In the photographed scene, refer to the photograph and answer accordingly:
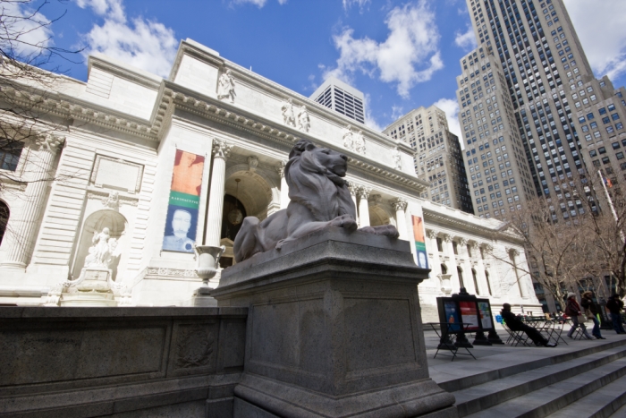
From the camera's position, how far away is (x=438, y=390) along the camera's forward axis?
2.92 meters

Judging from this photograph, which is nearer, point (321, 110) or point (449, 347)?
point (449, 347)

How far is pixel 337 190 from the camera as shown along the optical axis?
3861mm

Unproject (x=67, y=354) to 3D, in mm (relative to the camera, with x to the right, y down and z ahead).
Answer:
(-2186, 1290, 2748)

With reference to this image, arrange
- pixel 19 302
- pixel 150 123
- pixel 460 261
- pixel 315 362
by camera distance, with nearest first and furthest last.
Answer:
pixel 315 362, pixel 19 302, pixel 150 123, pixel 460 261

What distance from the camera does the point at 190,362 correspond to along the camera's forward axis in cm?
331

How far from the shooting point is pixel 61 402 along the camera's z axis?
2.59 m

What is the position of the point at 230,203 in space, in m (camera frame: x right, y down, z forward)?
(-6.76, -0.44, 25.22)

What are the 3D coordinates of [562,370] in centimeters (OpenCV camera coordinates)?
(410, 265, 509)

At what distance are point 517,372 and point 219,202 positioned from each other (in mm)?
15819

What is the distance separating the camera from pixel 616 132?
66.2 meters

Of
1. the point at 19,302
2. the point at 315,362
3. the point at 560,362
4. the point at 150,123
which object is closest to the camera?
the point at 315,362

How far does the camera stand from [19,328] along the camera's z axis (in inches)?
102

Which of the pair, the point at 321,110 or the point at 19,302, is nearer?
the point at 19,302

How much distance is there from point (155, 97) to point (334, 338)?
24043mm

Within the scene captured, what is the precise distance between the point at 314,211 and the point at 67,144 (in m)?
19.7

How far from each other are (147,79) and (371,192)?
19.5m

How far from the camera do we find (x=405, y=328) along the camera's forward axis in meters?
3.06

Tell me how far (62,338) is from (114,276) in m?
16.3

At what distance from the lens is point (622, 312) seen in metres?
19.9

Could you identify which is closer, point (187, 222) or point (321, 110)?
point (187, 222)

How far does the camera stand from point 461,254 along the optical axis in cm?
4047

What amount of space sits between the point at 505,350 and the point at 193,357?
775cm
